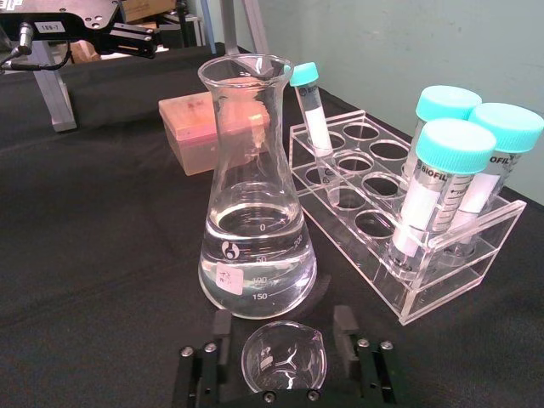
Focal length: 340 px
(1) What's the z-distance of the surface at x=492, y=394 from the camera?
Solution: 18.6 centimeters.
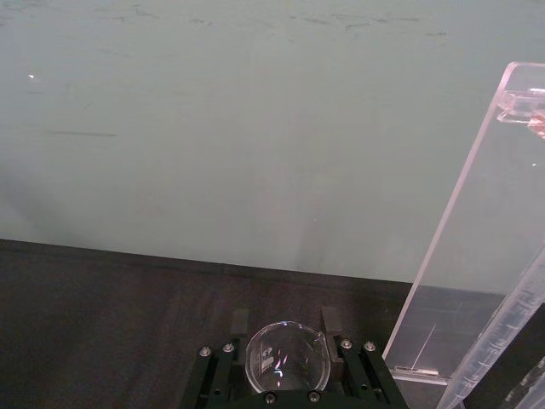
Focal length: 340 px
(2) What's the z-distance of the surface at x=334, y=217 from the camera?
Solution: 58.4 centimeters.
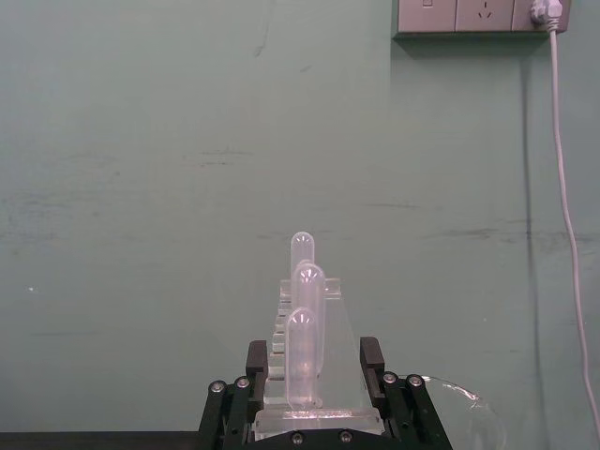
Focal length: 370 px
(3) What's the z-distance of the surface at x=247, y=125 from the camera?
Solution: 59.0 centimeters.
